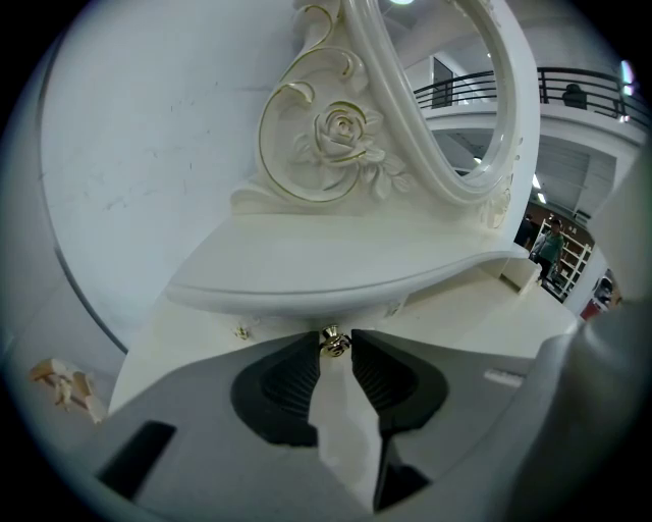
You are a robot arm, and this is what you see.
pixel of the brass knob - (333, 342)
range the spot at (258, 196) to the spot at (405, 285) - 6.9in
